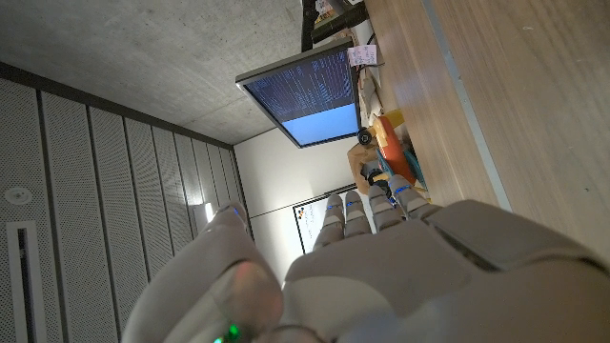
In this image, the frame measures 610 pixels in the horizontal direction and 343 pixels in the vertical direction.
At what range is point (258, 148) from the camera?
2.49m

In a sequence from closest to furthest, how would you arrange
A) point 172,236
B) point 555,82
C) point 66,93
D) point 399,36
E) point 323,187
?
point 555,82
point 399,36
point 66,93
point 172,236
point 323,187

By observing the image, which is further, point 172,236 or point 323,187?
point 323,187

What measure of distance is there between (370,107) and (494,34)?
0.88 meters

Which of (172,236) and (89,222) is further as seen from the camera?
(172,236)

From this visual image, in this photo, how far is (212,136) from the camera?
222.5 centimetres

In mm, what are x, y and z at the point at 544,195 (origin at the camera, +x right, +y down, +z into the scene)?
(199, 10, 176)

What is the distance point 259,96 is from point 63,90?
4.256 feet

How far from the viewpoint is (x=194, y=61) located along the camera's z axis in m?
1.30

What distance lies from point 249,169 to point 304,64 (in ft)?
6.56

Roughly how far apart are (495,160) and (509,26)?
0.384ft

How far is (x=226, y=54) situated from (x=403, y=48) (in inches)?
49.30

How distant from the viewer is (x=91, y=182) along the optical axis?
1.19 meters

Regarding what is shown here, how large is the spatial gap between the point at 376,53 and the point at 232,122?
5.743 ft

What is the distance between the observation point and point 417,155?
0.49 m

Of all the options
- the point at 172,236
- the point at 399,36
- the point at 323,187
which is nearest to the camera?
the point at 399,36

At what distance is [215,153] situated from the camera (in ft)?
7.32

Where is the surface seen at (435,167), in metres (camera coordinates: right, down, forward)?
(0.245, -0.026, 0.401)

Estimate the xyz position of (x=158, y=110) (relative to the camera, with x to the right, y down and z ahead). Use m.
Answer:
(-1.130, -0.508, 1.620)

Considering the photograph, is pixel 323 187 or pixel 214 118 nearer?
pixel 214 118

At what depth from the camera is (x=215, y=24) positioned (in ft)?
3.65

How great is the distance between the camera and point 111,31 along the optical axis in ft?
3.32

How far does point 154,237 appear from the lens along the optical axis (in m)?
1.44
